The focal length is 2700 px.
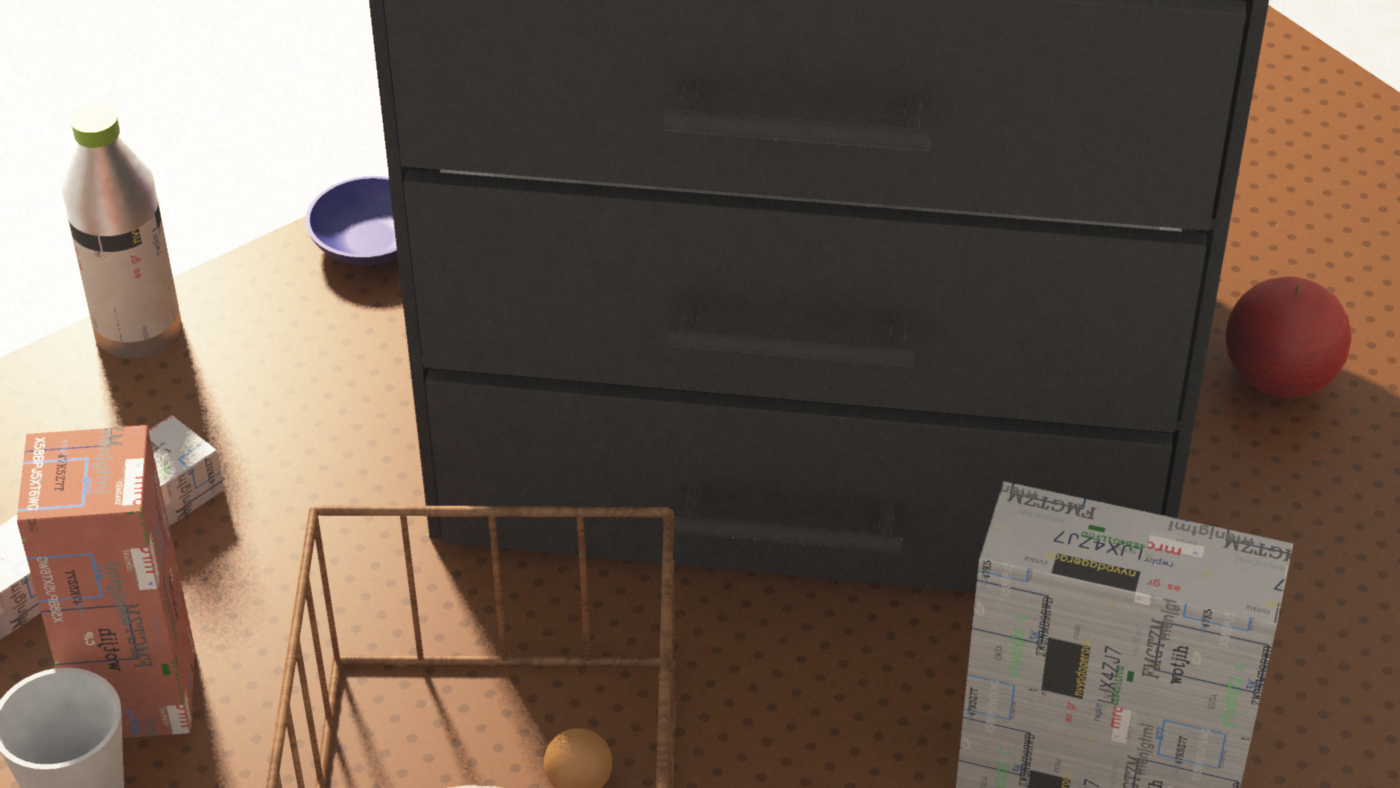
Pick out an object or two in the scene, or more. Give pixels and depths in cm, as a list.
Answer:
- ball (578, 760): 154.8 cm

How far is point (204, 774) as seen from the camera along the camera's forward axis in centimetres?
158.8

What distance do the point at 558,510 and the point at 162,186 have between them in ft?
6.153

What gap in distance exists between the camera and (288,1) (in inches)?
140.34

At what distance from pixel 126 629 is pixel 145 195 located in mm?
345

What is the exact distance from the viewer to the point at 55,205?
10.747ft

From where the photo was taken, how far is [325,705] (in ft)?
5.245

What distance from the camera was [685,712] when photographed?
161.9cm

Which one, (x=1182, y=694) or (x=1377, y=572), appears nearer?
(x=1182, y=694)

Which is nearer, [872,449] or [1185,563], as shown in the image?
[1185,563]

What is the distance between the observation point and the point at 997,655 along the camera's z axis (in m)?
1.477

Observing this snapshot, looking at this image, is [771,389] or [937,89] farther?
[771,389]

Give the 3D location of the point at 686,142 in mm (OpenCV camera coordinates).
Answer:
(-7, -135, 1446)

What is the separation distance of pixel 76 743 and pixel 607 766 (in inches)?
12.22

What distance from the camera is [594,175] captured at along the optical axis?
1471 mm

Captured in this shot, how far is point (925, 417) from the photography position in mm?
1579

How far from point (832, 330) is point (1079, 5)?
265 mm

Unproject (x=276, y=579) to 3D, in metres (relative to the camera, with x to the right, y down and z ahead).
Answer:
(-0.266, 0.117, 1.695)
